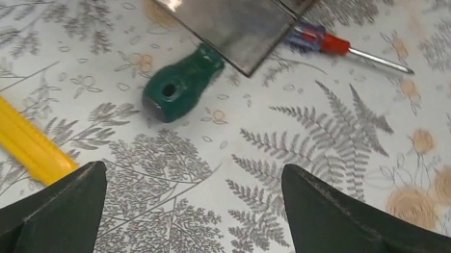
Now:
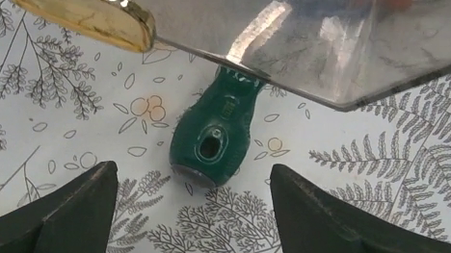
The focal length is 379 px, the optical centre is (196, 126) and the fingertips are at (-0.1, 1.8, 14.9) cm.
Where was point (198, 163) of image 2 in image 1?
[158, 98]
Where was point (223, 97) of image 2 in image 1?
[190, 65]
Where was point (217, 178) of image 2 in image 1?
[168, 115]
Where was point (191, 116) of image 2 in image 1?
[165, 70]
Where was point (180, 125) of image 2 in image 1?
[156, 73]
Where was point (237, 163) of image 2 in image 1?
[185, 111]
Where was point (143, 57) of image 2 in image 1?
[149, 27]
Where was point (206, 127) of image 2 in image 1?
[171, 77]
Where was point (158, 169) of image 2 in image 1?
[133, 103]
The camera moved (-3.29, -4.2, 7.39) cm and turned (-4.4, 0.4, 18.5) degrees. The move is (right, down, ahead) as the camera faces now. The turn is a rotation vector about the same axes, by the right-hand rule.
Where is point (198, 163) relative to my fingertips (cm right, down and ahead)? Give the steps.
Same point in image 1: (158, 98)
Lens distortion: small
Corrected for the turn = (158, 98) rotated by (4.4, -0.4, -18.5) degrees = (143, 83)
Shift in y = 83 − 163 = -80 px
Pixels from centre = 83 − 126 = -43 px
Depth = (focal length × move down − pixels from centre × move ahead) ÷ shift = (379 × (-4.2) − (-43) × 7.39) ÷ (-80) = (-1591.8 − (-317.77)) ÷ (-80) = -1274.03 ÷ (-80) = 15.9 cm
Right of the camera = (x − centre x) × depth ÷ focal length = (198 − 196) × 15.9 ÷ 379 = 0.1 cm
Down from the camera = (y − centre y) × depth ÷ focal length = (163 − 126) × 15.9 ÷ 379 = 1.6 cm
From the fingertips = (right, down, depth) − fingertips = (0.1, 1.6, 15.9) − (-0.1, 1.8, 14.9) = (0.2, -0.2, 1.0) cm
Between the fingers? maybe
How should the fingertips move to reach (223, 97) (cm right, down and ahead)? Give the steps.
Same point in image 1: (190, 65)
Lens distortion: small
Corrected for the turn = (190, 65) rotated by (4.4, -0.4, -18.5) degrees = (163, 41)
Shift in x = 163 − 223 = -60 px
Pixels from centre = 163 − 196 = -33 px
Depth = (focal length × move right − pixels from centre × move ahead) ÷ shift = (379 × (-3.29) − (-33) × 7.39) ÷ (-60) = (-1246.91 − (-243.87)) ÷ (-60) = -1003.04 ÷ (-60) = 16.7 cm
Right of the camera = (x − centre x) × depth ÷ focal length = (223 − 196) × 16.7 ÷ 379 = 1.2 cm
Down from the camera = (y − centre y) × depth ÷ focal length = (97 − 126) × 16.7 ÷ 379 = -1.3 cm
From the fingertips = (right, down, depth) − fingertips = (1.2, -1.3, 16.7) − (-0.1, 1.8, 14.9) = (1.3, -3.1, 1.8) cm
Between the fingers? no
